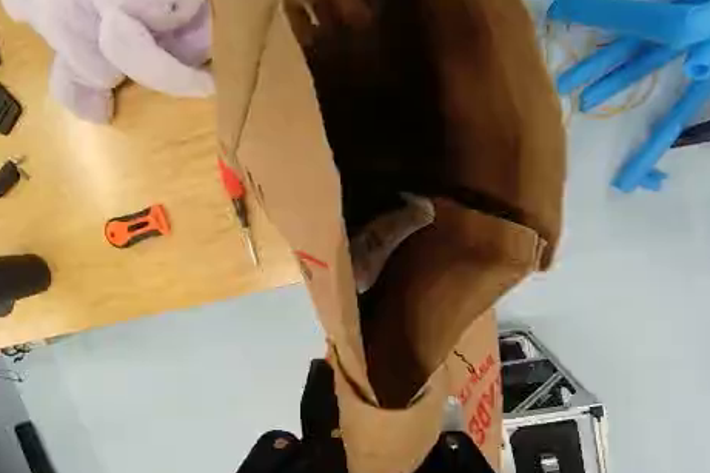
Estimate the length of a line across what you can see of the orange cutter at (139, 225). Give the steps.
True size ~ 11.1 cm
Opposite edges: (105, 236), (169, 217)
Apparent size = sqrt((169 - 105)**2 + (236 - 217)**2) = 67 px
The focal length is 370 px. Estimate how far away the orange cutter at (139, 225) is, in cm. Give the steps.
Distance = focal length * true size / apparent size = 370 * 11.1 / 67 = 61.3 cm
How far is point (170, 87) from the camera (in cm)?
46.6
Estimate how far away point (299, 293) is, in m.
1.32
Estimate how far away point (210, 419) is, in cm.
148.3
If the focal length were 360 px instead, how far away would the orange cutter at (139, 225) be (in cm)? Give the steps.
Distance = focal length * true size / apparent size = 360 * 11.1 / 67 = 59.6 cm
